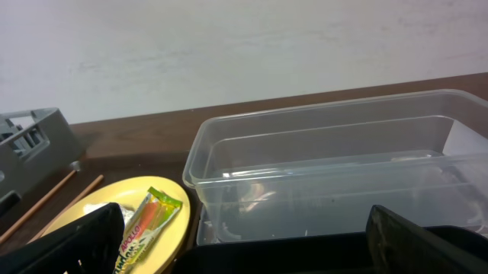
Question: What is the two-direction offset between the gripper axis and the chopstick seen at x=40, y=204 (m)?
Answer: left: 0.317, down: 0.185

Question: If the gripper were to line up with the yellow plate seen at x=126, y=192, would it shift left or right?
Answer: left

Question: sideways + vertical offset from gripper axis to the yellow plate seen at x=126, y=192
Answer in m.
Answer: left: 0.173, down: 0.158

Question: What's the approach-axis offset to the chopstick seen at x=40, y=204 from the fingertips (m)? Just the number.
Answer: 0.229

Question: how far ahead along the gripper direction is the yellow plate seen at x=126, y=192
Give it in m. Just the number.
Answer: 0.225

